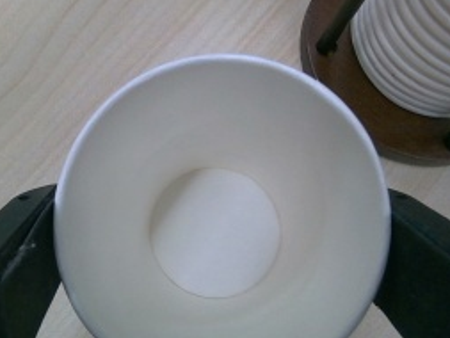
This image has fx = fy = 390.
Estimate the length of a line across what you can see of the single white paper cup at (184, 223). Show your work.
Real size ≈ 6.8 cm
Edge pixels: (56, 223), (388, 223)
Size in pixels = 388 − 56 = 332 px
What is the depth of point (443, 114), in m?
0.153
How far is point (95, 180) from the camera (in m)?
0.089
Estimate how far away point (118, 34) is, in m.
0.179
